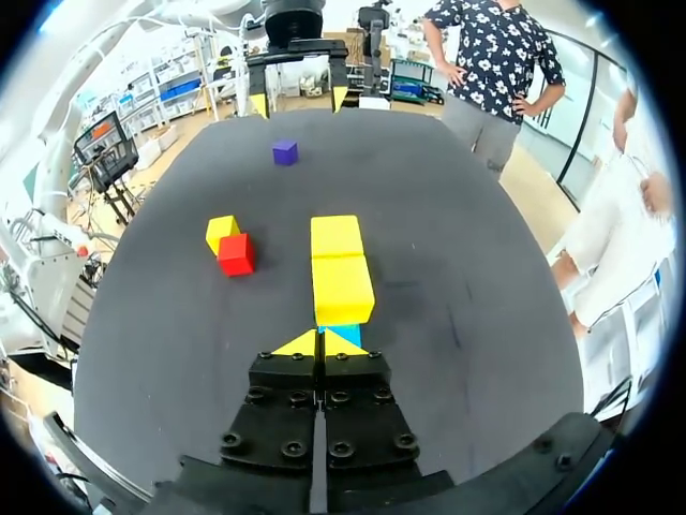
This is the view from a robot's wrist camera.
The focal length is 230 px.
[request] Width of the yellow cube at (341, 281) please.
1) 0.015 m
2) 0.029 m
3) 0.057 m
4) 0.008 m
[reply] 2
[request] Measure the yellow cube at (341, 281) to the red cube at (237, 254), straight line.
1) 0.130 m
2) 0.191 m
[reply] 1
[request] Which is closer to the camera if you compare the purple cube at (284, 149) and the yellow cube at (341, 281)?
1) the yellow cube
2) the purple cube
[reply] 1
